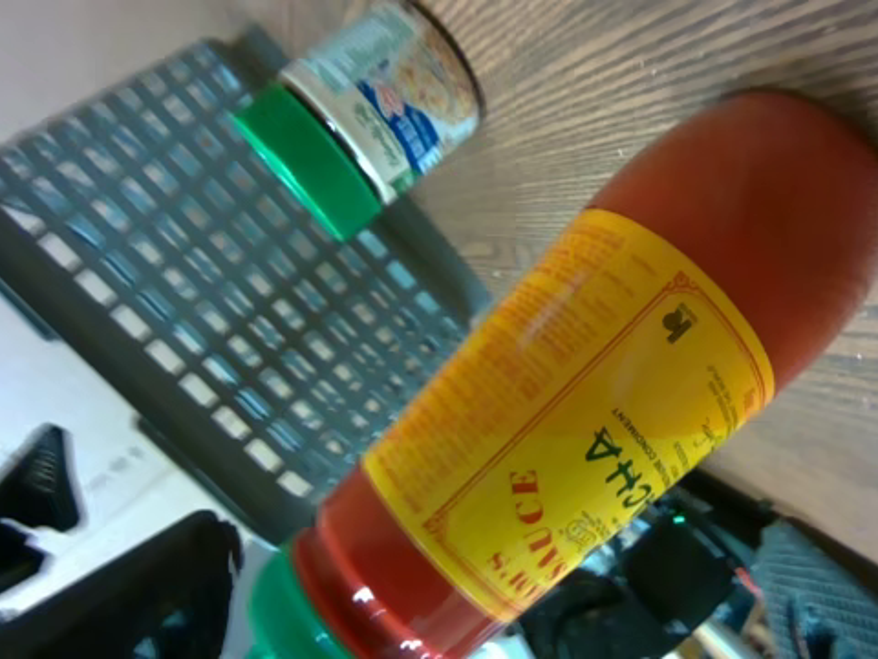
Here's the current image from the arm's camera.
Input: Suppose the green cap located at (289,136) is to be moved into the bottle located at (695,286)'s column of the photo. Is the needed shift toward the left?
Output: No.
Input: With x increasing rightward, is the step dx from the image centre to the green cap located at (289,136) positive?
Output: No.
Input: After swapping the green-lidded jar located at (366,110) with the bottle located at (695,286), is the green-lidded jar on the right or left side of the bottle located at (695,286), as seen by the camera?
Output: Right.
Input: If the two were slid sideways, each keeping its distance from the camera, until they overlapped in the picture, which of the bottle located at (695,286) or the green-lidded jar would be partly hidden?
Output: The green-lidded jar.
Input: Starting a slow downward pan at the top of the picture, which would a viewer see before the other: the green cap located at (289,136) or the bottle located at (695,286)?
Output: The green cap.
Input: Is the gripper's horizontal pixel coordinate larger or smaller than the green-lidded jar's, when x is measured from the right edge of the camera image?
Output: Smaller.
